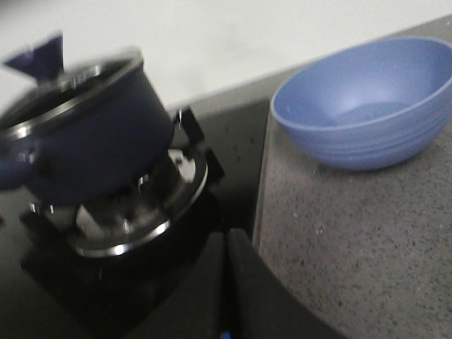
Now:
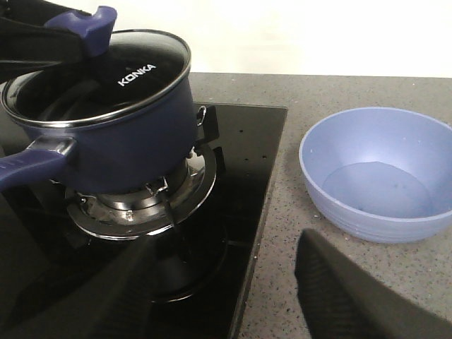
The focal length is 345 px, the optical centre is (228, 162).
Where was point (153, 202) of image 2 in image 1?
[146, 207]
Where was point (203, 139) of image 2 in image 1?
[189, 142]
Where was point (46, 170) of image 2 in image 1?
[11, 172]
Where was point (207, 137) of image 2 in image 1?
[191, 140]
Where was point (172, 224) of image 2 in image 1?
[169, 220]
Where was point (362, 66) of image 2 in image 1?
[331, 41]
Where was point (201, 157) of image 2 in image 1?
[191, 159]
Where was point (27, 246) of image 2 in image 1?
[32, 287]
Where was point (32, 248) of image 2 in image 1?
[37, 287]
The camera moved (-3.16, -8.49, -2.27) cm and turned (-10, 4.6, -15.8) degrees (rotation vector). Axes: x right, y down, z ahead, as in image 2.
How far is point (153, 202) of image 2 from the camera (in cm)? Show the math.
Match in image 1: (146, 207)
Lens distortion: small
Without the rotation = (146, 207) rotated by (10, -4.6, 15.8) degrees = (115, 119)
Shift in y = 119 - 202 = -83 px
Pixels from centre = 119 - 162 = -43 px
Depth = (focal length × move down - pixels from centre × move ahead) / shift = (345 × (-8.49) - (-43) × (-2.27)) / (-83) = (-2929.05 - 97.61) / (-83) = -3026.66 / (-83) = 36.5 cm
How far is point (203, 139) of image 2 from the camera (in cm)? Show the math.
Match in image 1: (189, 142)
Lens distortion: small
Without the rotation = (189, 142) rotated by (10, -4.6, 15.8) degrees = (175, 66)
Shift in y = 66 - 139 = -73 px
Pixels from centre = 66 - 162 = -96 px
Depth = (focal length × move down - pixels from centre × move ahead) / shift = (345 × (-8.49) - (-96) × (-2.27)) / (-73) = (-2929.05 - 217.92) / (-73) = -3146.97 / (-73) = 43.1 cm
